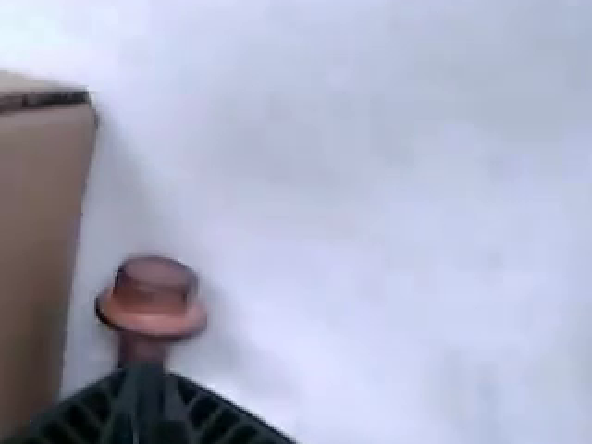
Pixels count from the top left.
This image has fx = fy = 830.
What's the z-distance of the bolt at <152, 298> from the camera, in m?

about 0.144 m

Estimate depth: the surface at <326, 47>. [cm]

about 15.1 cm

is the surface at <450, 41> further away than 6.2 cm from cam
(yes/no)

yes

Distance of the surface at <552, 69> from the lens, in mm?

about 146 mm

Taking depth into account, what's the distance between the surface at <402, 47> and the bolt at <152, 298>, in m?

about 0.061 m

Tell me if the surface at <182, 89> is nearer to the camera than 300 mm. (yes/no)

yes

